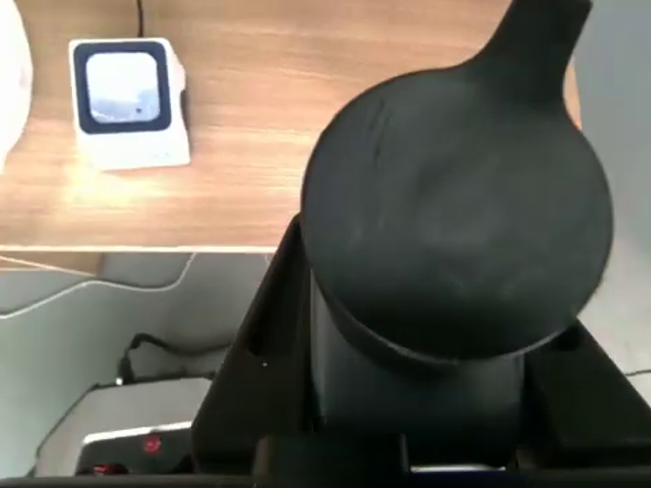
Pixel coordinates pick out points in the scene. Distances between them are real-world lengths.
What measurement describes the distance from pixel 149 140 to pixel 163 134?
0.015 meters

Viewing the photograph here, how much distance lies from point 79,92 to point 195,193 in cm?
14.5

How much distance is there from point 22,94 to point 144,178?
0.501 feet

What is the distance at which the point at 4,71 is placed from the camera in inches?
18.72

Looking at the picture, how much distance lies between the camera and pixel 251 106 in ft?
1.708

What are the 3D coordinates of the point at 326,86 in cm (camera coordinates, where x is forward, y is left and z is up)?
(53.4, -0.2, 19.2)

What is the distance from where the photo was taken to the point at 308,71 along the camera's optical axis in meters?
0.534

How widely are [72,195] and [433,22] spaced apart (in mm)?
479

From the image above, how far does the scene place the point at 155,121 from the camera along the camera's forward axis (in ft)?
1.482

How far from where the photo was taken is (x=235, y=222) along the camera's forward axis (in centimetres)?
50.1

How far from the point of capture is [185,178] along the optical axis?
0.503 meters

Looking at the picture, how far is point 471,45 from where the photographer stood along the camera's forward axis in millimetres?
559

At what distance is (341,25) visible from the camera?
0.544 meters

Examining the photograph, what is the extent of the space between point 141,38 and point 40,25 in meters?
0.137

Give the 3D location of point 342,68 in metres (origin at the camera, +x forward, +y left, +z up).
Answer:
(0.539, -0.022, 0.215)

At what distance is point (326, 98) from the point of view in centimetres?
53.2

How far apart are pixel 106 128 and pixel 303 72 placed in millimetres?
228

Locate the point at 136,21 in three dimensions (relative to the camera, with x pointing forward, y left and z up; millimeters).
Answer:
(515, 216, 256)
